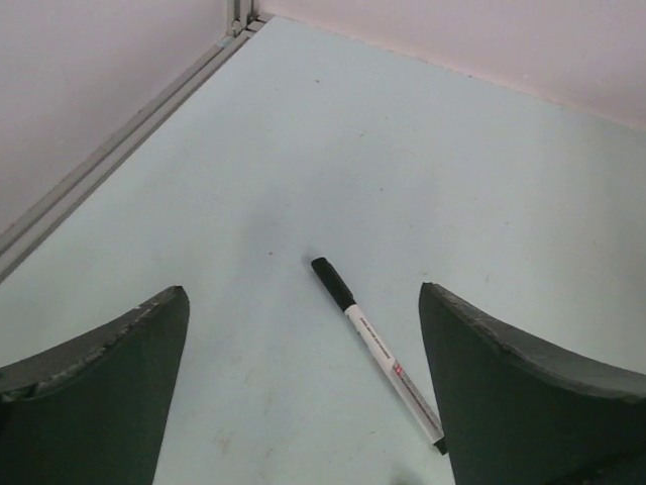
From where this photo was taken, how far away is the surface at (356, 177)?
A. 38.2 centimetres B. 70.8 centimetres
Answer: A
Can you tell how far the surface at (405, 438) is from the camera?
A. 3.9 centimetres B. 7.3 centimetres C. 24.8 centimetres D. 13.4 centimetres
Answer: C
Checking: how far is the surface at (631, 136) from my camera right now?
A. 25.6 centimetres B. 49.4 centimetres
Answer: B
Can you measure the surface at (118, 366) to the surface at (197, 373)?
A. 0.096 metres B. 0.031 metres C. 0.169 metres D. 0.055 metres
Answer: C
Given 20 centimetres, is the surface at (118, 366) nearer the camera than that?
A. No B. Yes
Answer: B
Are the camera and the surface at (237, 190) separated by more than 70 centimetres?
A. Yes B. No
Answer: B
